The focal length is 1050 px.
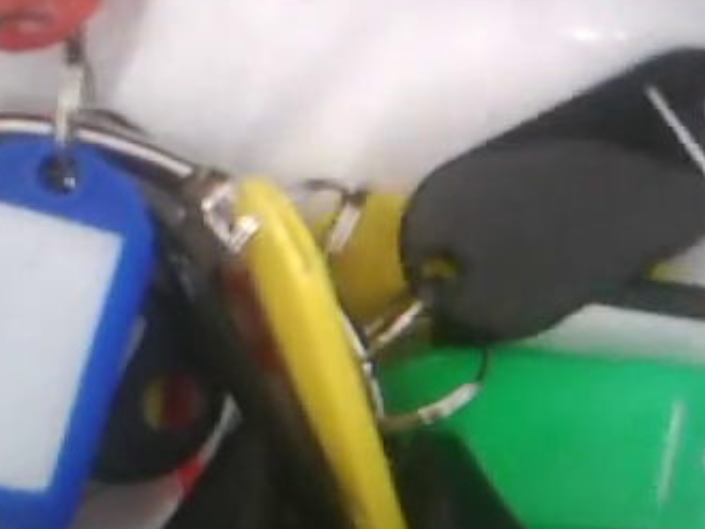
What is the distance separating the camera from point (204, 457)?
0.114 m

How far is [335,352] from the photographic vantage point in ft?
0.316

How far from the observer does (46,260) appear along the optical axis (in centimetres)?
9.8

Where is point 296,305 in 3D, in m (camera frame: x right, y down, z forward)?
(-0.005, 0.004, 0.095)

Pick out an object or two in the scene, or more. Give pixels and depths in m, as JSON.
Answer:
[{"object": "key tags", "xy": [7, 348], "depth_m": 0.098}]

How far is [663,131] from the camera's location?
116mm

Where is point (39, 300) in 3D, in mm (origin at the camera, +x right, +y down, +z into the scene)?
(-29, 3, 98)

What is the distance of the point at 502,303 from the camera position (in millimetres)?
115

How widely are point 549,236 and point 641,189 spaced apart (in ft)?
0.037

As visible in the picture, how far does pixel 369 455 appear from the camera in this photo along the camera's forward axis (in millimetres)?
98

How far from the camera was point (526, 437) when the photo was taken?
0.116m

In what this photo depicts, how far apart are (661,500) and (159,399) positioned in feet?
0.182

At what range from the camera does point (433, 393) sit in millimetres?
116
